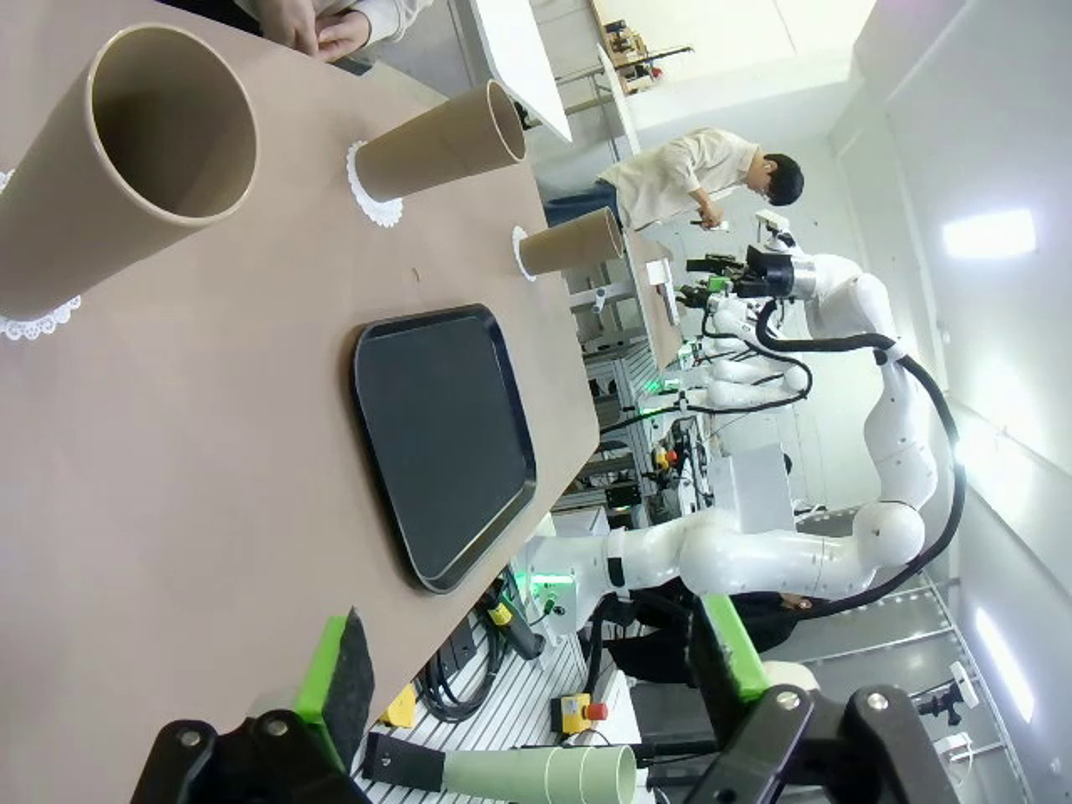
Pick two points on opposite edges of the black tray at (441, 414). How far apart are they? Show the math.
Real span ≈ 26.0 cm
Edges: (414, 317), (480, 555)
Apparent span = √((480 - 414)² + (555 - 317)²) = 247 px
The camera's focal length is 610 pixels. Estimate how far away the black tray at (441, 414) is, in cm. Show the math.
Depth = focal length · real span / apparent span = 610 · 26.0 / 247 = 64.2 cm
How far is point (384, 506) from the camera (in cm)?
51.6
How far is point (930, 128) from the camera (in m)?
2.966
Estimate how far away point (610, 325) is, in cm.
407.7
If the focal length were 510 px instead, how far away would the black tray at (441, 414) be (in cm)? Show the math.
Depth = focal length · real span / apparent span = 510 · 26.0 / 247 = 53.7 cm
